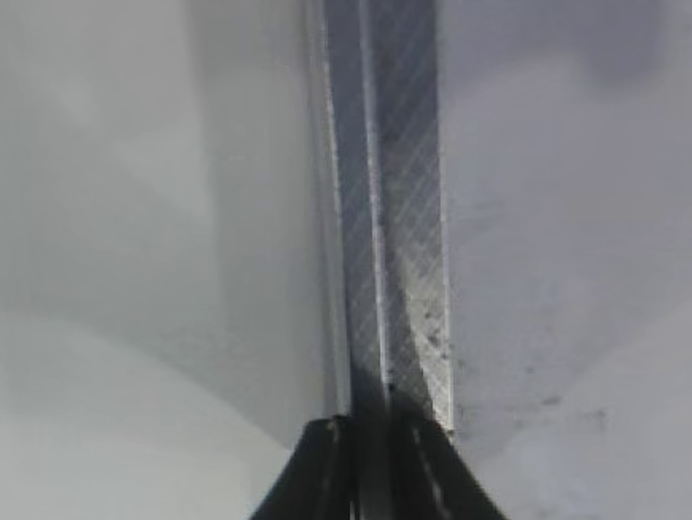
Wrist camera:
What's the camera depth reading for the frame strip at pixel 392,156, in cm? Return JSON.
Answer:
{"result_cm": 10.8}
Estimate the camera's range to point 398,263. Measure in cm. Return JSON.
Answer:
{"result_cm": 11.1}
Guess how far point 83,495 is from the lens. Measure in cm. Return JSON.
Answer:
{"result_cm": 12.1}
